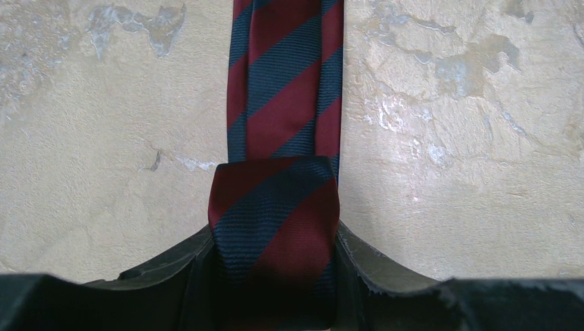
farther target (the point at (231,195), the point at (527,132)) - the point at (527,132)
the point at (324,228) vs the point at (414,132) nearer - the point at (324,228)
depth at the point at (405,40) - 16 cm
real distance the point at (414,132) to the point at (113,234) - 17 cm
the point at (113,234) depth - 16 cm
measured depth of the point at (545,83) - 16 cm
